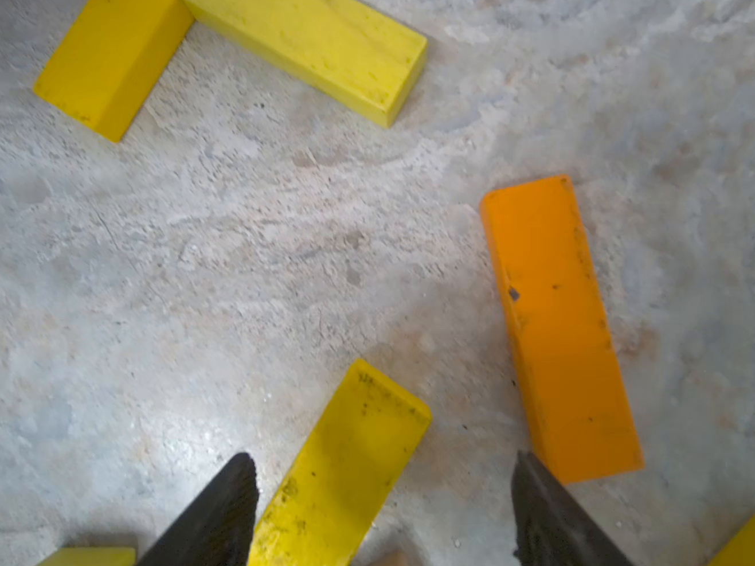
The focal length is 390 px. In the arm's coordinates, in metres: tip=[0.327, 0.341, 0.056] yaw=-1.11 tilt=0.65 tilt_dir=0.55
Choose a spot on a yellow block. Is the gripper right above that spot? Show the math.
Yellow block: pixel (339, 480)
Going straight down, the gripper lands at: (384, 438)
Gap right in the picture: about -0.015 m
Gap up in the picture: about -0.012 m
Picture right, in the arm's axes = (cos(yaw), sin(yaw)) = (cos(-1.11), sin(-1.11)) = (0.445, -0.896)
Picture up, in the arm's axes = (-sin(yaw), cos(yaw)) = (0.896, 0.445)
Move = gap right * picture right + gap up * picture up = -0.015 * (0.445, -0.896) + (-0.012) * (0.896, 0.445) = (-0.017, 0.008) m
New position = tip + move = (0.327, 0.341) + (-0.017, 0.008) = (0.310, 0.349) m
Length of the move = sqrt((-0.017)^2 + 0.008^2) = 0.019 m
Lined up (within 0.02 m)? 0.019 < 0.02, so yes
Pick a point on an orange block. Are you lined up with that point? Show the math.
Orange block: pixel (558, 331)
Going straight down, the gripper lands at: (384, 438)
Gap right in the picture: about 0.054 m
Gap up in the picture: about 0.031 m
Picture right, in the arm's axes = (cos(yaw), sin(yaw)) = (cos(-1.11), sin(-1.11)) = (0.445, -0.896)
Picture up, in the arm's axes = (-sin(yaw), cos(yaw)) = (0.896, 0.445)
Move = gap right * picture right + gap up * picture up = 0.054 * (0.445, -0.896) + 0.031 * (0.896, 0.445) = (0.052, -0.035) m
New position = tip + move = (0.327, 0.341) + (0.052, -0.035) = (0.379, 0.306) m
Length of the move = sqrt(0.052^2 + (-0.035)^2) = 0.063 m
Lined up (within 0.02 m)? 0.063 >= 0.02, so no
